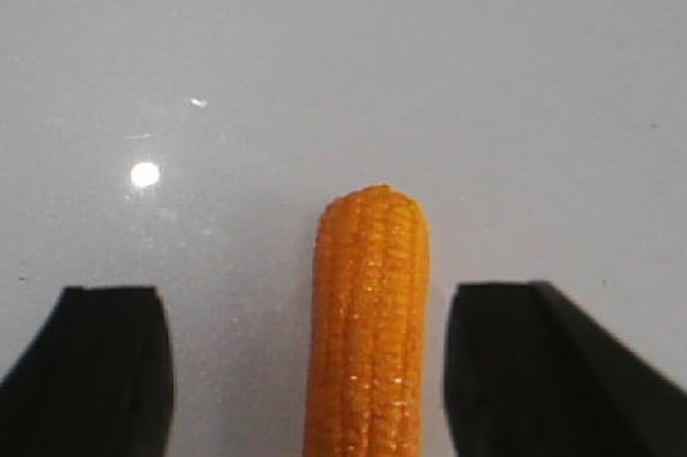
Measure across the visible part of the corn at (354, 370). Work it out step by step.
True span ≈ 3.8 cm
Endpoints: (309, 368), (419, 374)
Span in pixels = √((419 − 309)² + (374 − 368)²) = 110 px
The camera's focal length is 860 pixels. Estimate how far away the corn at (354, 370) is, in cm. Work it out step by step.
Depth = focal length × true span / span in pixels = 860 × 3.8 / 110 = 29.7 cm
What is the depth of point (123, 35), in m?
0.432
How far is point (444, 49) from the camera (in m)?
0.422
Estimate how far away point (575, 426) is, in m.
0.088
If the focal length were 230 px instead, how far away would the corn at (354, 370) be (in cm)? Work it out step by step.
Depth = focal length × true span / span in pixels = 230 × 3.8 / 110 = 7.9 cm
